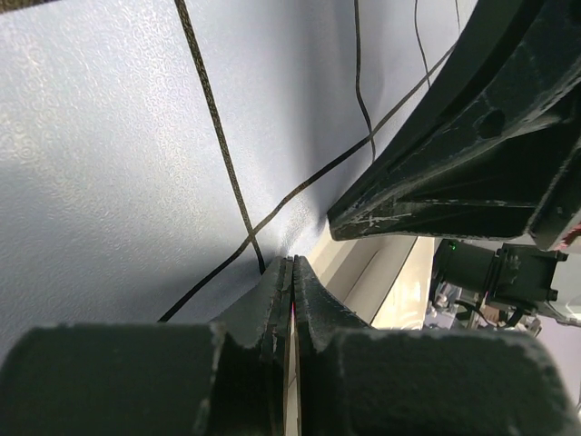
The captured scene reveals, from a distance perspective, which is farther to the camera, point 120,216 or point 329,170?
point 329,170

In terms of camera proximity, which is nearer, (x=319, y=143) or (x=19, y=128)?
(x=19, y=128)

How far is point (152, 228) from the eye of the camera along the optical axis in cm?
9.5

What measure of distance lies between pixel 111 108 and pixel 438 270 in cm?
48.4

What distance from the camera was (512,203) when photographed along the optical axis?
13.2 cm

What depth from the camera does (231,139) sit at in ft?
0.362

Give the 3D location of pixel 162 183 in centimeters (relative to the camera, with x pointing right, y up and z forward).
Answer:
(-3.4, 1.0, 9.4)

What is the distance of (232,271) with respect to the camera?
0.128m

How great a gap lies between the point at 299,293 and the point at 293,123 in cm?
6.6

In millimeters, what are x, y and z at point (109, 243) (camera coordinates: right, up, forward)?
(-45, -5, 87)

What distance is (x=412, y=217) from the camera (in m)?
0.152

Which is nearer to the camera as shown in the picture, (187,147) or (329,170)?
(187,147)

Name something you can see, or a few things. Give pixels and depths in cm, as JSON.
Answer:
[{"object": "cloth", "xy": [110, 163], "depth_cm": 8.2}]

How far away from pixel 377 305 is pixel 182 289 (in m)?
0.118

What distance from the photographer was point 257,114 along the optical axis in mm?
117

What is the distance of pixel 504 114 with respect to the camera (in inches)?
3.97

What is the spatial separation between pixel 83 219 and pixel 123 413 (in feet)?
0.208

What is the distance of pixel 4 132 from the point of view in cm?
6.5
